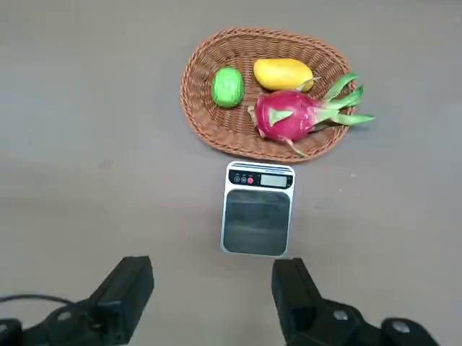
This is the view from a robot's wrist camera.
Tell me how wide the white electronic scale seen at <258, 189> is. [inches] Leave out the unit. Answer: 5.7
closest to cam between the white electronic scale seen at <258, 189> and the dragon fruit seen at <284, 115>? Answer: dragon fruit
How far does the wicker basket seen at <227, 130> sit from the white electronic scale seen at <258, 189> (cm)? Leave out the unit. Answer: 14.6
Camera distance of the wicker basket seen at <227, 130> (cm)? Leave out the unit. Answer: 60.6
